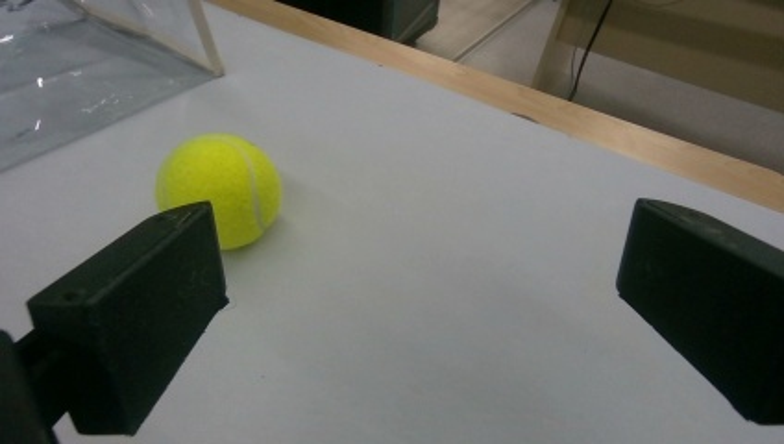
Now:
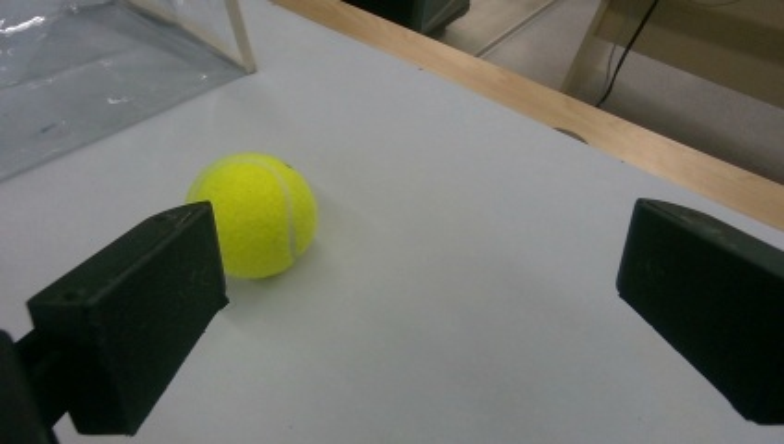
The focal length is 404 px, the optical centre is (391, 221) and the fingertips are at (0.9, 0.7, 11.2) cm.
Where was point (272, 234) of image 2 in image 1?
[238, 201]
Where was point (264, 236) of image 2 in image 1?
[230, 204]
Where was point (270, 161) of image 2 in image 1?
[234, 139]
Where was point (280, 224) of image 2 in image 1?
[245, 193]
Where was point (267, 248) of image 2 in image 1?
[233, 216]
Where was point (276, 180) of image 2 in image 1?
[239, 154]
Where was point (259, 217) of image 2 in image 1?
[225, 186]
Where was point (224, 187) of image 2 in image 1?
[191, 161]
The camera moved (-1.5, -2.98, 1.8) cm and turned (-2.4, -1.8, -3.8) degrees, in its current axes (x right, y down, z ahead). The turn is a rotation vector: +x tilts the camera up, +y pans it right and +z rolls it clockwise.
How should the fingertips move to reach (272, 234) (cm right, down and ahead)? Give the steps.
Match in image 1: (238, 201)
Lens distortion: small
With the camera's turn undone = (238, 201) rotated by (2.4, 1.8, 3.8) degrees = (254, 175)
Disparity in y = 175 − 234 = -59 px
Pixels from centre = 175 − 221 = -46 px
Depth = (focal length × move down − pixels from centre × move ahead) / disparity = (404 × (-2.98) − (-46) × 1.8) / (-59) = (-1203.92 − (-82.8)) / (-59) = -1121.12 / (-59) = 19.0 cm
Right of the camera = (x − centre x) × depth / focal length = (272 − 391) × 19.0 / 404 = -5.6 cm
Down from the camera = (y − centre y) × depth / focal length = (234 − 221) × 19.0 / 404 = 0.6 cm
From the fingertips = (right, down, depth) − fingertips = (-5.6, 0.6, 19.0) − (0.9, 0.7, 11.2) = (-6.5, -0.1, 7.8) cm
Between the fingers? no
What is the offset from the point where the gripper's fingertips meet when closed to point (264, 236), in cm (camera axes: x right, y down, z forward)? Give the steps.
Match in image 1: (230, 204)
Lens distortion: small
With the camera's turn undone = (230, 204) rotated by (2.4, 1.8, 3.8) degrees = (246, 177)
Disparity in y = 177 − 236 = -59 px
Pixels from centre = 177 − 221 = -44 px
Depth = (focal length × move down − pixels from centre × move ahead) / disparity = (404 × (-2.98) − (-44) × 1.8) / (-59) = (-1203.92 − (-79.2)) / (-59) = -1124.72 / (-59) = 19.1 cm
Right of the camera = (x − centre x) × depth / focal length = (264 − 391) × 19.1 / 404 = -6.0 cm
Down from the camera = (y − centre y) × depth / focal length = (236 − 221) × 19.1 / 404 = 0.7 cm
From the fingertips = (right, down, depth) − fingertips = (-6.0, 0.7, 19.1) − (0.9, 0.7, 11.2) = (-6.9, 0.0, 7.9) cm
Between the fingers? no
